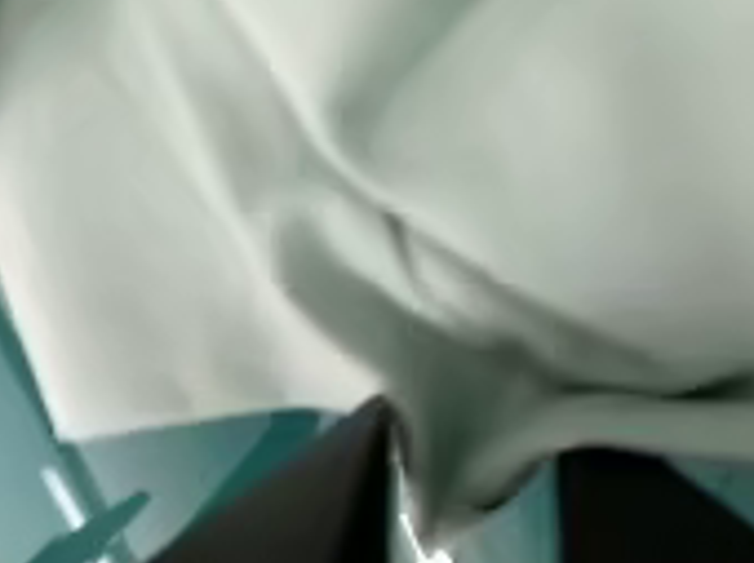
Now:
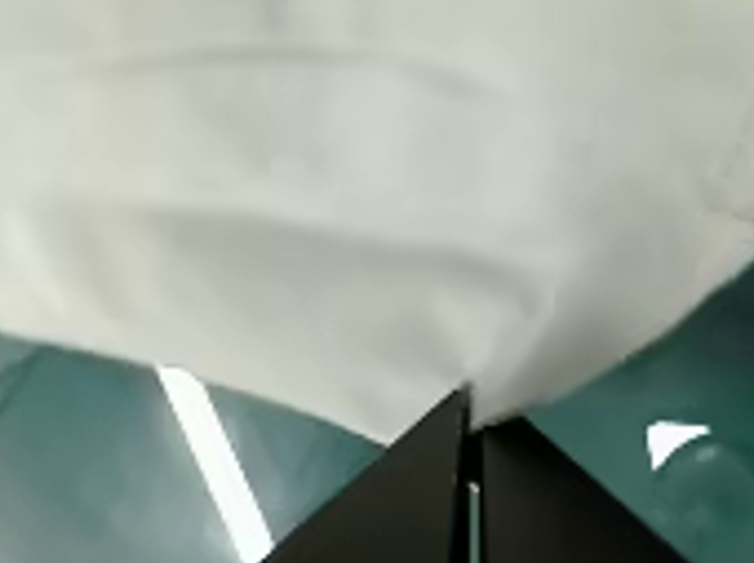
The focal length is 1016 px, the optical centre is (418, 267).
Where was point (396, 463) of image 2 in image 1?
on the gripper
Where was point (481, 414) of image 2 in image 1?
on the gripper
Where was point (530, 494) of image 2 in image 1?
on the gripper
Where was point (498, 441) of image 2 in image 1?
on the gripper
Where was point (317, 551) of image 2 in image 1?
on the gripper
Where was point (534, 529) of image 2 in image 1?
on the gripper
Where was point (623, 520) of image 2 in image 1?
on the gripper
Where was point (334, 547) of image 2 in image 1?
on the gripper
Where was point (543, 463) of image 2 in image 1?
on the gripper
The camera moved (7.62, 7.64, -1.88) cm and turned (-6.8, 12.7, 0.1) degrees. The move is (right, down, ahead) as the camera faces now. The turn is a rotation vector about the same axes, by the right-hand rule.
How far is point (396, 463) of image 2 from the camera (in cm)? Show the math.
Match in image 1: it moves with the camera, so can't triangulate
Depth by eye ≈ 13.5 cm
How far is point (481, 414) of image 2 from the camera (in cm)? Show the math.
Match in image 1: it moves with the camera, so can't triangulate
Depth by eye ≈ 15.4 cm
